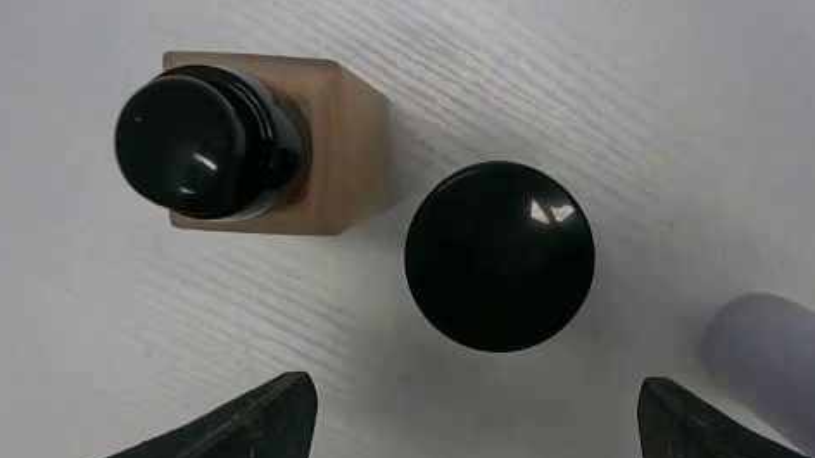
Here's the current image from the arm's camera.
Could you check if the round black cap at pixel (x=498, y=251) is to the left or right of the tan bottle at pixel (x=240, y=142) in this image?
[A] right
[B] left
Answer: A
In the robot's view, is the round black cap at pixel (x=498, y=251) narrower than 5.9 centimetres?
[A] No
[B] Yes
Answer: B
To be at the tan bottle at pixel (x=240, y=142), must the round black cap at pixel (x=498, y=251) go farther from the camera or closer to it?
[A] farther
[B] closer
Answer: B
